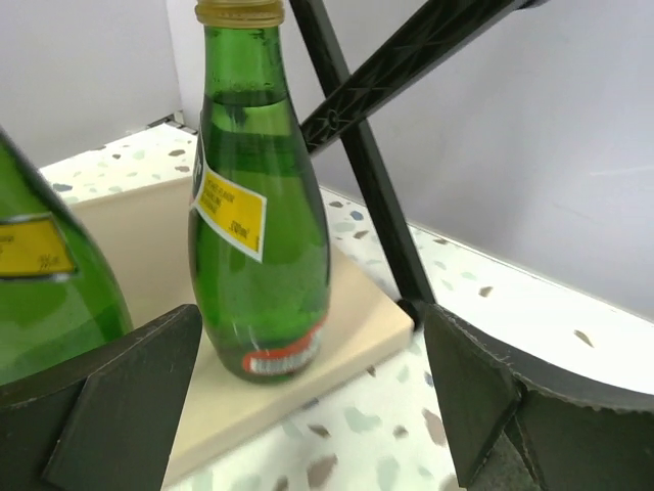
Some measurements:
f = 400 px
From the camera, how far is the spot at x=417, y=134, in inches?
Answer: The distance from the camera to the spot at x=417, y=134 is 16 inches.
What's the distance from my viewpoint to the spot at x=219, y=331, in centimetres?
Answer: The depth of the spot at x=219, y=331 is 19 centimetres.
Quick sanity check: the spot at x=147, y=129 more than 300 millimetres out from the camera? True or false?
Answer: true
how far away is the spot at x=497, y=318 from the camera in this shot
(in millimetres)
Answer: The camera is separated from the spot at x=497, y=318 by 305 millimetres.
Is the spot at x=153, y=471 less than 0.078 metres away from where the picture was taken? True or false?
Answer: false
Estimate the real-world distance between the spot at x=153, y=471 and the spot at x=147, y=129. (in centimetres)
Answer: The 3D distance between the spot at x=153, y=471 and the spot at x=147, y=129 comes to 49 centimetres.
